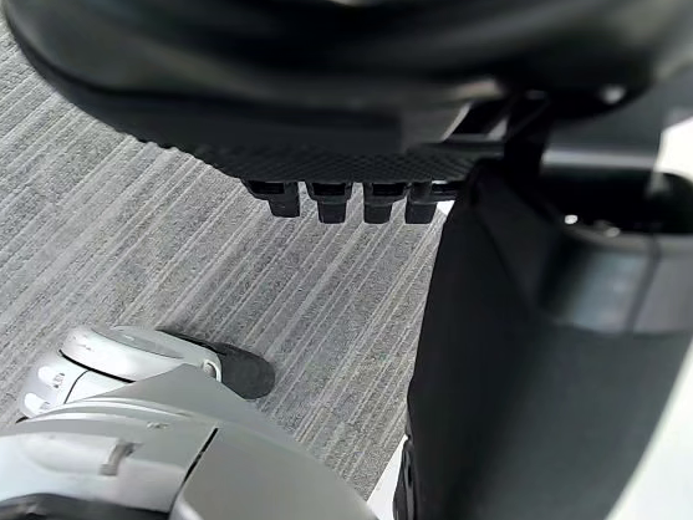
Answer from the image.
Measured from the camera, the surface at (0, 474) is 0.060 m away.
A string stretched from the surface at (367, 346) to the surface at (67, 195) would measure 0.514 m.
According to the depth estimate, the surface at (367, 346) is 0.646 m from the camera.
